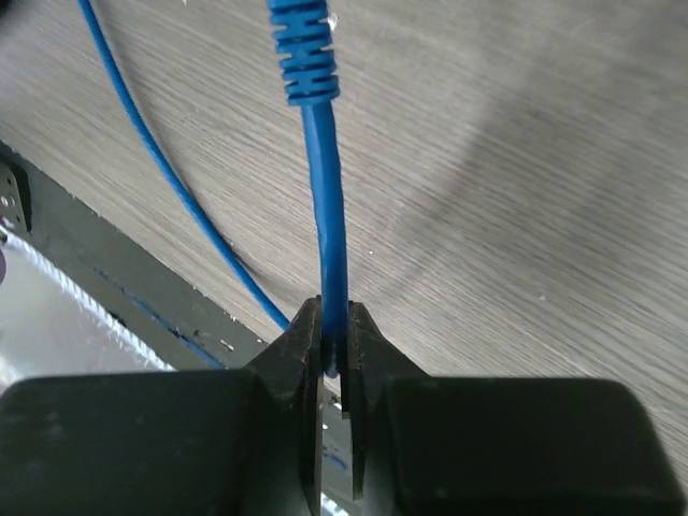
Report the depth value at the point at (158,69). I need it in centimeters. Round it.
~22 centimeters
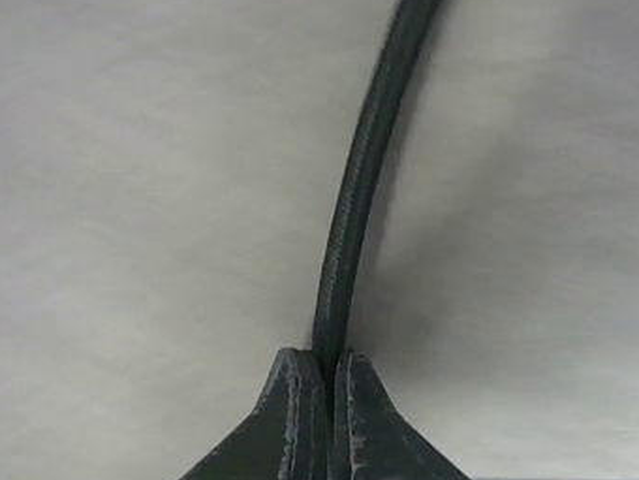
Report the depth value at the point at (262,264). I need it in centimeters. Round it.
~15 centimeters
